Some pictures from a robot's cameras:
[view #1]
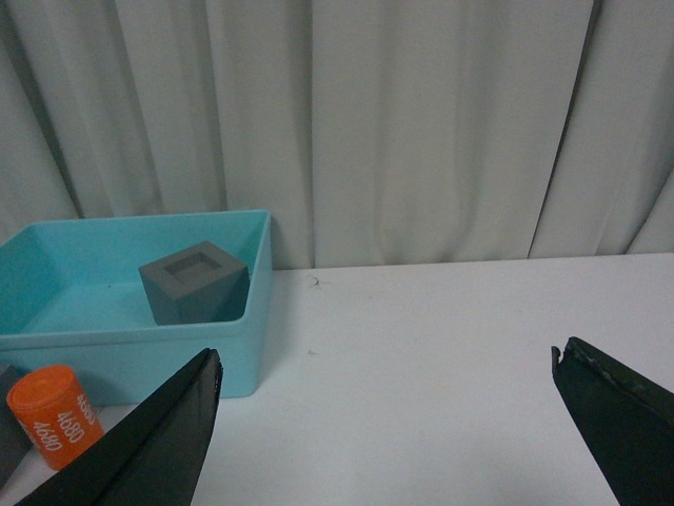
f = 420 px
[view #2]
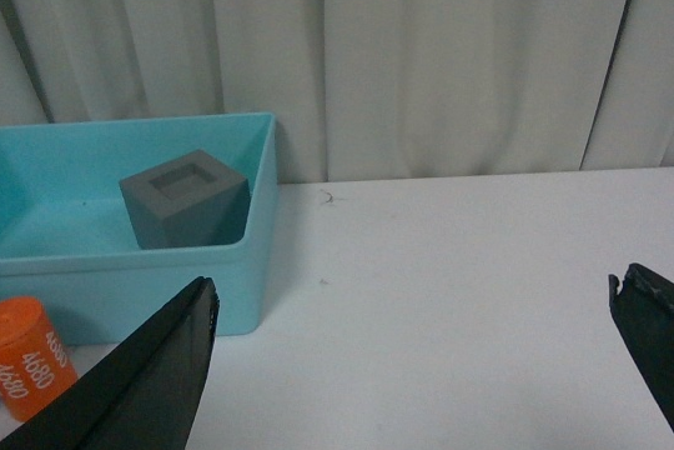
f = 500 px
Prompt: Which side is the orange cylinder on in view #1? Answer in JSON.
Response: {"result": "left"}

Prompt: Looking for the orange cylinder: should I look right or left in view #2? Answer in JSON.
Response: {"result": "left"}

